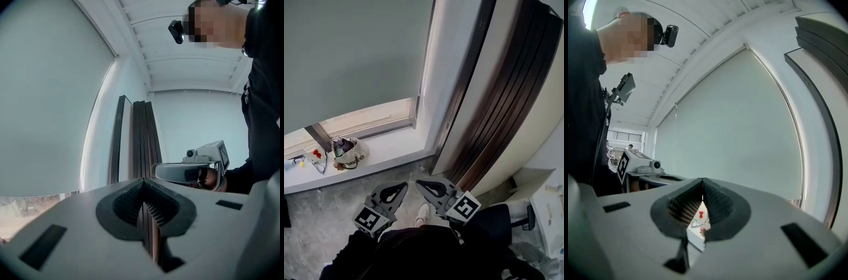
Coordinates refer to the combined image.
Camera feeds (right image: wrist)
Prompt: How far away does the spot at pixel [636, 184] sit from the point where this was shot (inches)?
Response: ~4.7 inches

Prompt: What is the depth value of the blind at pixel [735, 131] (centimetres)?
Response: ~77.0 centimetres

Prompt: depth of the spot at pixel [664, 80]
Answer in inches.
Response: ~55.0 inches

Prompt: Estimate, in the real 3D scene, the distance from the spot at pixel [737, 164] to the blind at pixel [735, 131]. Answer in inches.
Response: ~12.1 inches

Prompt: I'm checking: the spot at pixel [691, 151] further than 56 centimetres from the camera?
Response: yes

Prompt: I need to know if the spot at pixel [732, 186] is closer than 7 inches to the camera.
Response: yes

